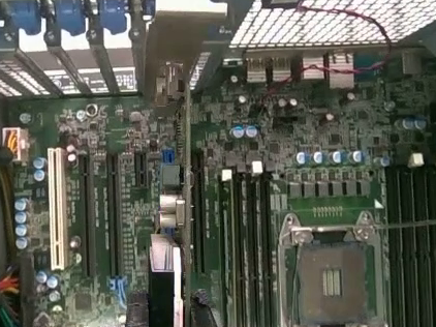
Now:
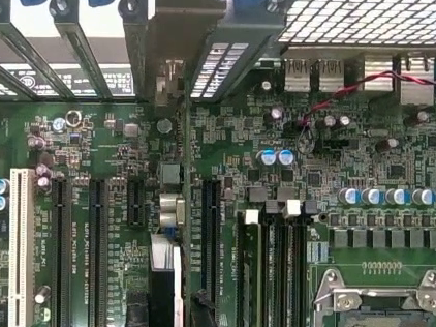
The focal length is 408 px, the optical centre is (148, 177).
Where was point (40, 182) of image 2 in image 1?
[70, 158]
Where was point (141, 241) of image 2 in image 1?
[146, 199]
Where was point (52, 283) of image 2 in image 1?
[81, 233]
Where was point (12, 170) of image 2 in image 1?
[49, 149]
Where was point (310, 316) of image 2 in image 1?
[275, 250]
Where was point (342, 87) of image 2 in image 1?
[288, 77]
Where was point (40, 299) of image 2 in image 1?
[74, 245]
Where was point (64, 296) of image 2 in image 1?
[91, 243]
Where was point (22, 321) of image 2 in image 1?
[61, 261]
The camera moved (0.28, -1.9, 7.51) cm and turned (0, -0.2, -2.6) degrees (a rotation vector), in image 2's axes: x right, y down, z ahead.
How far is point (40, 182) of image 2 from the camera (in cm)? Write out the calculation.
Match in image 1: (70, 158)
Lens distortion: small
With the camera's turn undone = (70, 158) rotated by (0, 0.2, 2.6) degrees = (72, 155)
Shift in x = 72 - 40 = 32 px
Pixels from centre = 72 - 148 = -76 px
Depth = (focal length * move right - pixels from centre * move ahead) / shift = (408 * 0.28 - (-76) * 7.51) / 32 = (114.24 - (-570.76)) / 32 = 685 / 32 = 21.4 cm
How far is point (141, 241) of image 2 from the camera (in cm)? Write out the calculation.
Match in image 1: (146, 199)
Lens distortion: small
With the camera's turn undone = (146, 199) rotated by (0, 0.2, 2.6) degrees = (146, 199)
Shift in y = 199 - 241 = -42 px
Pixels from centre = 199 - 177 = 22 px
Depth = (focal length * move down - pixels from centre * move ahead) / shift = (408 * (-1.9) - 22 * 7.51) / (-42) = (-775.2 - 165.22) / (-42) = -940.42 / (-42) = 22.4 cm
